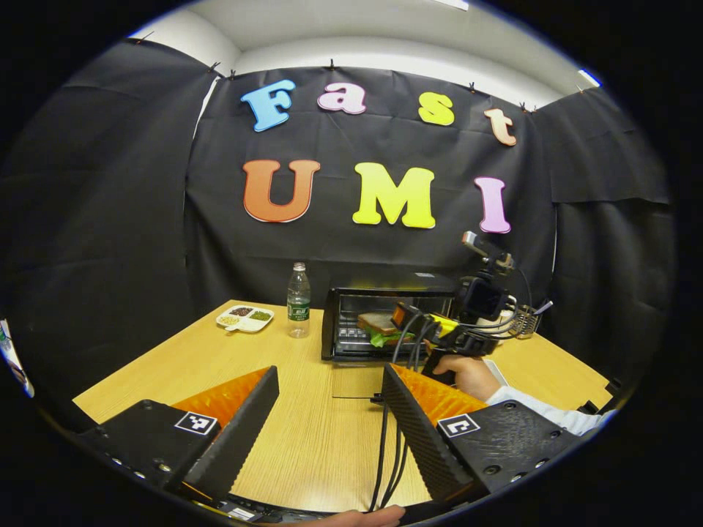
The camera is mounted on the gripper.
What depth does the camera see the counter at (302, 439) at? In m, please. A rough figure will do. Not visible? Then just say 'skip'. 0.24 metres
